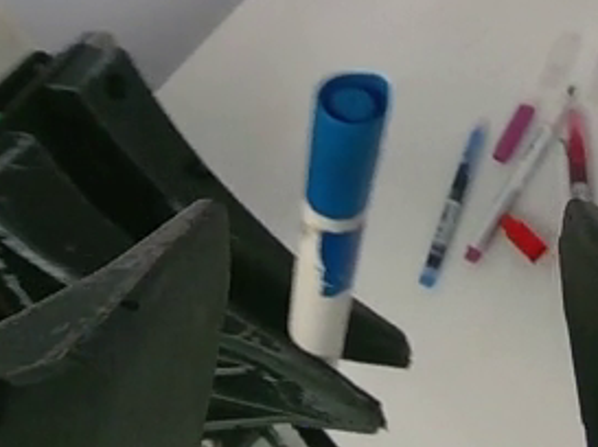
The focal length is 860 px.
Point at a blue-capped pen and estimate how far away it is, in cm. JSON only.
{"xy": [452, 211], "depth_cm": 55.3}
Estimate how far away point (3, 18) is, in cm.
22.5
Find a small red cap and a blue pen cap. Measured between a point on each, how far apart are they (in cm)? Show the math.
Small red cap: pixel (524, 239), depth ≈ 51.5 cm
Blue pen cap: pixel (349, 104), depth ≈ 16.9 cm
Gap across the image ≈ 11.4 cm
Depth gap = 51.5 − 16.9 = 34.6 cm
Total distance = √(gap across the image² + depth gap²) = √(11.4² + 34.6²) = 36.4 cm
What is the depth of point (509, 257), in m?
0.52
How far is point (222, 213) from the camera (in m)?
0.15
